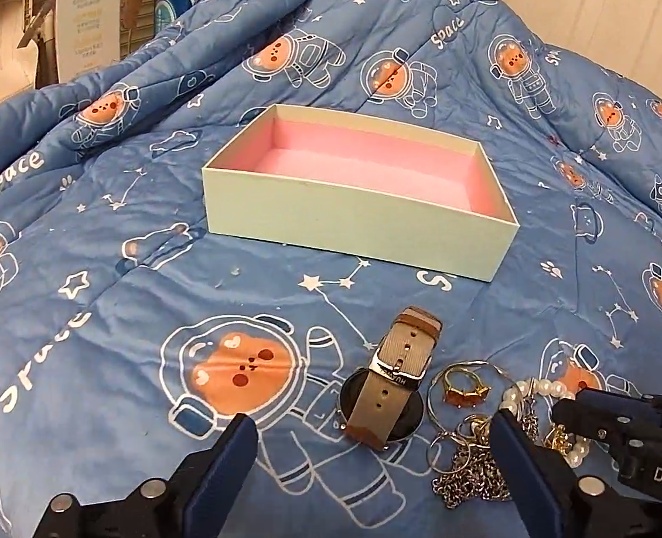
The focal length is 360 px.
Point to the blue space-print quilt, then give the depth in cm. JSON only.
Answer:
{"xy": [84, 287], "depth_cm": 18.2}

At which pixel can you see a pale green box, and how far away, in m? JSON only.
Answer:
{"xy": [354, 217], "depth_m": 0.215}

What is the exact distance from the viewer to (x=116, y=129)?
31.1 cm

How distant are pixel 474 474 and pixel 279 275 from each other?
0.493 feet

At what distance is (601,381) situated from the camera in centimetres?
18.0

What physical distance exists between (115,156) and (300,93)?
21.9 cm

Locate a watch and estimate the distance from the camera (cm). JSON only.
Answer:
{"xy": [386, 392], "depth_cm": 11.9}

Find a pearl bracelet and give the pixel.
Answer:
[543,388]

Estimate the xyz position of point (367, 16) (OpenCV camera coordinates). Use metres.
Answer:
(0.031, -0.311, 0.357)

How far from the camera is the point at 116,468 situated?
11.0 centimetres

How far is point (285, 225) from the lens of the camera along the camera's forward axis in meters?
0.226

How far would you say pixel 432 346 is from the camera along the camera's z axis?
120 millimetres

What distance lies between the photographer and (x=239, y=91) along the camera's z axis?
1.209 feet

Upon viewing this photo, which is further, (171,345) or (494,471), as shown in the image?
(171,345)

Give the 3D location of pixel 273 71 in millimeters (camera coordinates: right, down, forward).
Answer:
(-71, -228, 366)

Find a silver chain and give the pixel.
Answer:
(471, 472)

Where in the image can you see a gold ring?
(462,387)

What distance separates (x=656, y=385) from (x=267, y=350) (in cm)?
27.7

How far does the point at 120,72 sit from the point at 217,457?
1.413 feet

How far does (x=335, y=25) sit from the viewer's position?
355 millimetres

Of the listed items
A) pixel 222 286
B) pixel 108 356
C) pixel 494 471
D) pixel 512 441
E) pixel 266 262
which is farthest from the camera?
pixel 266 262

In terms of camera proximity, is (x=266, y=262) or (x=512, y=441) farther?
(x=266, y=262)

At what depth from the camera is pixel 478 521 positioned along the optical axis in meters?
0.111
